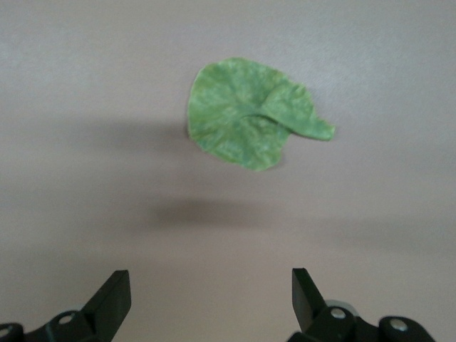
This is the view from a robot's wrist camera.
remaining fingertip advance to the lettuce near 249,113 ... 12.5 cm
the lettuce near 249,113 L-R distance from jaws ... Right by 3.2 cm
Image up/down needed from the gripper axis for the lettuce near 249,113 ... Up
